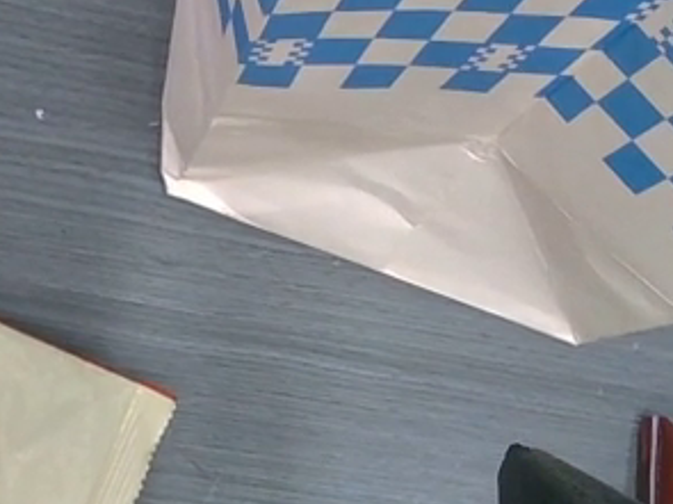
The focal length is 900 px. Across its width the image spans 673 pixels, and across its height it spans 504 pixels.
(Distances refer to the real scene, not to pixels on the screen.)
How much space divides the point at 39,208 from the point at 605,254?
167mm

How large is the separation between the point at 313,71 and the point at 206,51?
3.5 cm

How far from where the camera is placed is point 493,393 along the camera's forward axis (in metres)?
0.31

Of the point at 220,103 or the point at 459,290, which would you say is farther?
the point at 459,290

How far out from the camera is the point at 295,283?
0.963ft

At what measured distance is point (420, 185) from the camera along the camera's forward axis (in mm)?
262

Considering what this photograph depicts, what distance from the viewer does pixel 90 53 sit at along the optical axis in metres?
0.29

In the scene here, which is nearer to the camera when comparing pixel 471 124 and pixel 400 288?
pixel 471 124

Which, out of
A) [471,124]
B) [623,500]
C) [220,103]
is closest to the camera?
[623,500]

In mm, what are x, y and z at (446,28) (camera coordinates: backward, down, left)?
(-180, -42, -20)

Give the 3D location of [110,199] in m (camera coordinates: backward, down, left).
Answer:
(-0.282, -0.017, 0.072)

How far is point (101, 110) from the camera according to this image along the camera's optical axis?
0.29 meters

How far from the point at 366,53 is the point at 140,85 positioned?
4.94 inches

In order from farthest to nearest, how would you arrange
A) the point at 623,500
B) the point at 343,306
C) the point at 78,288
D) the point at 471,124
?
the point at 343,306, the point at 78,288, the point at 471,124, the point at 623,500

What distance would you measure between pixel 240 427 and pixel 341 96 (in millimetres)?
121

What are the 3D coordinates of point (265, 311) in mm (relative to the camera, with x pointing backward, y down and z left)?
(-289, 20, 23)

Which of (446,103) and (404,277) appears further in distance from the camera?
(404,277)

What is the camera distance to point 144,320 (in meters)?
0.28

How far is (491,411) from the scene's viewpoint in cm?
30.4

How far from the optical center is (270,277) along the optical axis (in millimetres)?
292

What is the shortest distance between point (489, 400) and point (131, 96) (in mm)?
155

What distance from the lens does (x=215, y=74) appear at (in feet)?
0.69

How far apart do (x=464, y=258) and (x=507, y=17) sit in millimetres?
120
